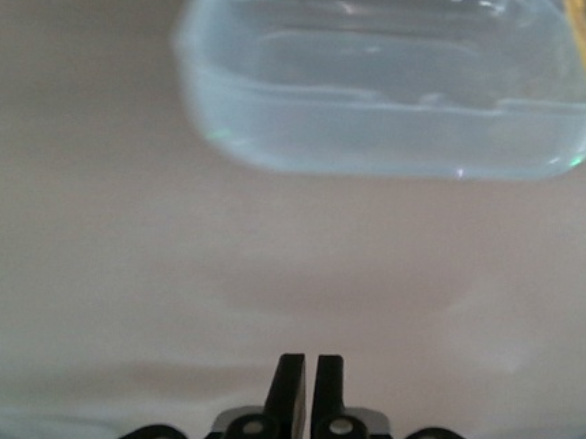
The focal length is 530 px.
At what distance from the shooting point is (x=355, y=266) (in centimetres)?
37.4

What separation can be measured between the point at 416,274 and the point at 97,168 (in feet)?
0.74

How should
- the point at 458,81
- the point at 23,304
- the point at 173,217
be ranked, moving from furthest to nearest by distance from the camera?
the point at 23,304
the point at 173,217
the point at 458,81

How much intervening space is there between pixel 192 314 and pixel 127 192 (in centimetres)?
13.6

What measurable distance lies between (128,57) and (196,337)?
0.855 ft

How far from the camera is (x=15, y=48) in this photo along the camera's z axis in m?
0.25

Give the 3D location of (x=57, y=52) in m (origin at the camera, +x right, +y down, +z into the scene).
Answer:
(-0.107, -0.077, 0.248)

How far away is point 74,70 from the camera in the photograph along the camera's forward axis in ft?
0.83

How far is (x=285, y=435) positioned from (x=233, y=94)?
83 mm

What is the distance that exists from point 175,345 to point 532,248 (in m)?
0.29

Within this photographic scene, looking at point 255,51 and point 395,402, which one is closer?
point 255,51

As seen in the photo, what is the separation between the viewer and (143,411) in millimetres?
557

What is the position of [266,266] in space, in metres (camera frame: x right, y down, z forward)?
(-0.018, 0.032, 0.373)

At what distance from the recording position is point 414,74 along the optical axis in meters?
0.19

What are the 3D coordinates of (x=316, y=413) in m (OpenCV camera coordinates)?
(0.006, 0.047, 0.131)

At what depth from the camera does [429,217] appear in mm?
336

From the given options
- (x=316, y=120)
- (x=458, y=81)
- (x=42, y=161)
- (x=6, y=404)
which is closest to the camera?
(x=316, y=120)

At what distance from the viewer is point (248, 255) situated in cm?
36.4

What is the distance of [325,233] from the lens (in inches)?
13.66

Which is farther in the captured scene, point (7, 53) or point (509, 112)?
point (7, 53)

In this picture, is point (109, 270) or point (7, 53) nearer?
point (7, 53)

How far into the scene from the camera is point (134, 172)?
30.5 cm

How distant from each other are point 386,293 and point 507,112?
279mm
